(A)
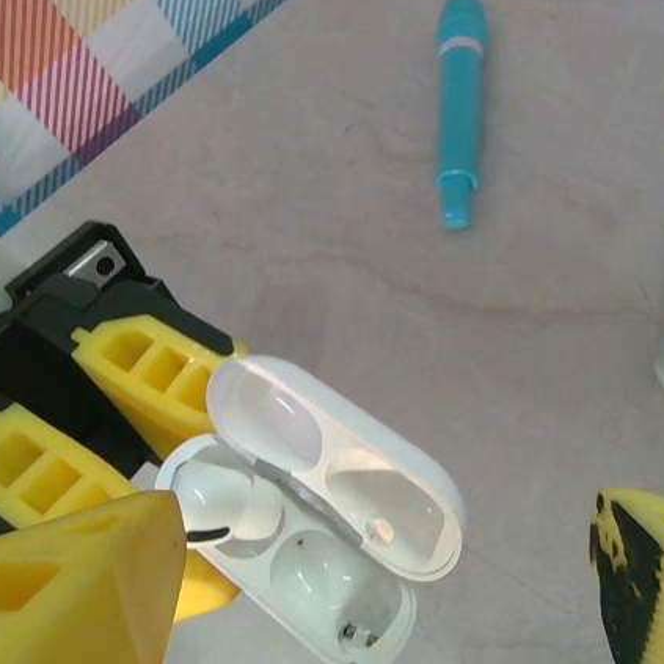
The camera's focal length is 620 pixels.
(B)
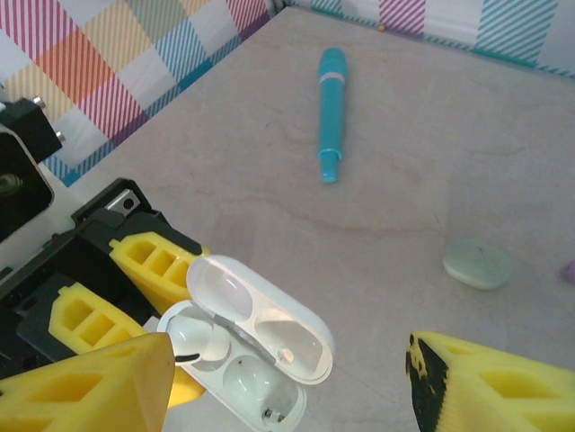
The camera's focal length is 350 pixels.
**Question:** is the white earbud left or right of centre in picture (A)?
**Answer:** Left.

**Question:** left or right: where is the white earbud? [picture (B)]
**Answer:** Left.

